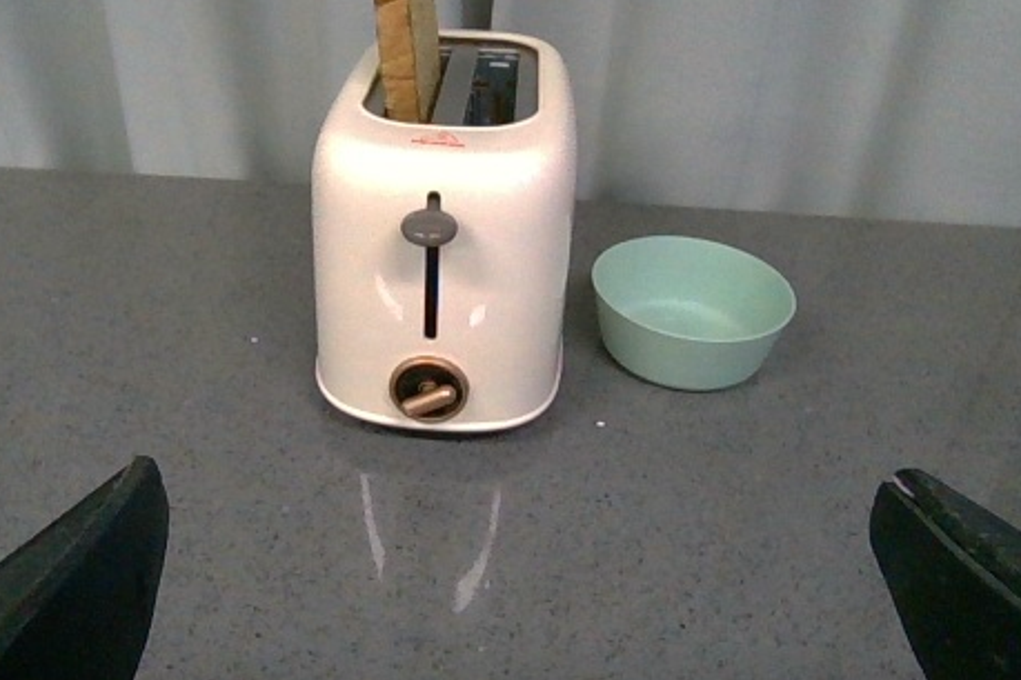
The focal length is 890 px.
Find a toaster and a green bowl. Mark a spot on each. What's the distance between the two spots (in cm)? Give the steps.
Toaster: at (441, 218), depth: about 37.8 cm
Green bowl: at (692, 312), depth: about 58.7 cm
Difference across the image: about 17.3 cm
Depth difference = 58.7 - 37.8 = 20.9 cm
Straight-line distance = sqrt(difference across the image^2 + depth difference^2) = sqrt(17.3^2 + 20.9^2) = 27.1 cm
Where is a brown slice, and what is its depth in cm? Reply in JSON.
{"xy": [405, 18], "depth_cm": 43.1}
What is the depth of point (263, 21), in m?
0.704
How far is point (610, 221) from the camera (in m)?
0.726
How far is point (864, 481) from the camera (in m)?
0.456
